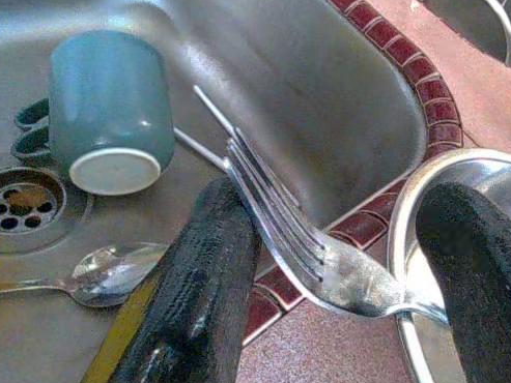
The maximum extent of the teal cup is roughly 115 mm.
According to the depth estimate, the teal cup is 258 mm from the camera.
